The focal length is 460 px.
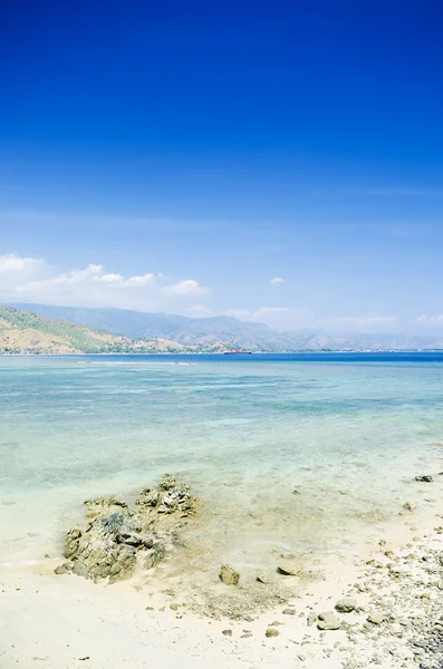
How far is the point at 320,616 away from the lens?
9359 mm

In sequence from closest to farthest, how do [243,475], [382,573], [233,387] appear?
1. [382,573]
2. [243,475]
3. [233,387]

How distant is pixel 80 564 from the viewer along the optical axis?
1194 cm

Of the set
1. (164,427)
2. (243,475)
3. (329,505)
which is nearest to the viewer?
(329,505)

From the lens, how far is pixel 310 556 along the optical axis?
41.7 ft

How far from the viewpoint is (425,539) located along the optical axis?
44.8ft

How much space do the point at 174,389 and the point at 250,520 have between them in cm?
5008

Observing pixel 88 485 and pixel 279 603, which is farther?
pixel 88 485

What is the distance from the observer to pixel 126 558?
39.7ft

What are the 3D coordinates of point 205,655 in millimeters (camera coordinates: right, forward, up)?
(-285, 8344, -5862)

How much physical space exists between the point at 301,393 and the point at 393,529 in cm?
4656

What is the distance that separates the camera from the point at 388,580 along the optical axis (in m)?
10.9

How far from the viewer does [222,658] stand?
8.25m

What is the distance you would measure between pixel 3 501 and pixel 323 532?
1194 cm

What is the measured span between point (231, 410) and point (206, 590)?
32249 mm

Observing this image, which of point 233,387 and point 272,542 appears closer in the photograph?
point 272,542

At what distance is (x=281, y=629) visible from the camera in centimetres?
910

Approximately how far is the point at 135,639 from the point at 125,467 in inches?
555

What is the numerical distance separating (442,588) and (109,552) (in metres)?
8.10

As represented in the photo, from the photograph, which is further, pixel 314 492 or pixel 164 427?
pixel 164 427

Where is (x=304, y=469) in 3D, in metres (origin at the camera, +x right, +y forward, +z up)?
(4.04, 22.33, -6.63)

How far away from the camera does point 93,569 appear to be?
38.5ft

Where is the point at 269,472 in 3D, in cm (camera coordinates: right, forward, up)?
(230, 2188, -660)
